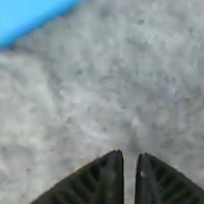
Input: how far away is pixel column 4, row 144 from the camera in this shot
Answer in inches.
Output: 5.4 in
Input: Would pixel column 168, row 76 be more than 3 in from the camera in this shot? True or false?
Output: true
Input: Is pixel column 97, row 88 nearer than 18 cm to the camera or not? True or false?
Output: true
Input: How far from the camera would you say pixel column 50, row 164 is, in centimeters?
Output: 13.7 cm
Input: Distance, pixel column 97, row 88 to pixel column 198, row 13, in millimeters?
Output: 41 mm
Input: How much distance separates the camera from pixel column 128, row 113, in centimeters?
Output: 13.3 cm
